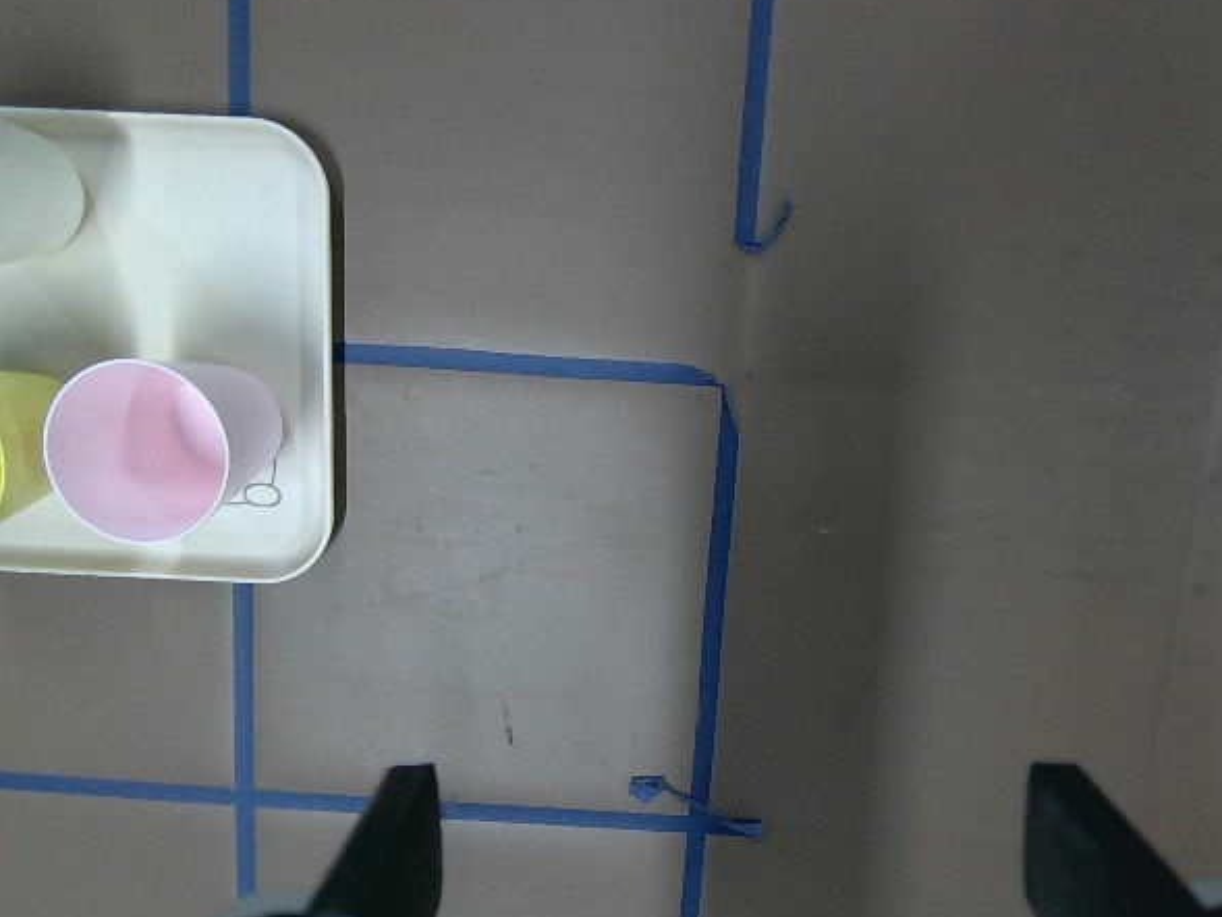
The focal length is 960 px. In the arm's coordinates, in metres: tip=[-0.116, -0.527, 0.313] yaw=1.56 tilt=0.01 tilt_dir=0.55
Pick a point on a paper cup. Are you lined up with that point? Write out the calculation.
Paper cup: at (152, 442)
Going straight down, the gripper lands at: (692, 473)
Error right in the image ≈ -0.255 m
Error up in the image ≈ 0.023 m
Image right, in the arm's axes = (cos(yaw), sin(yaw)) = (cos(1.56), sin(1.56)) = (0.011, 1.000)
Image up, in the arm's axes = (-sin(yaw), cos(yaw)) = (-1.000, 0.011)
Move = error right × image right + error up × image up = -0.255 × (0.011, 1.000) + 0.023 × (-1.000, 0.011) = (-0.026, -0.255) m
New position = tip + move = (-0.116, -0.527) + (-0.026, -0.255) = (-0.142, -0.782) m
Distance to move = √((-0.026)² + (-0.255)²) = 0.256 m
Lined up (within 0.02 m)? 0.256 ≥ 0.02, so no
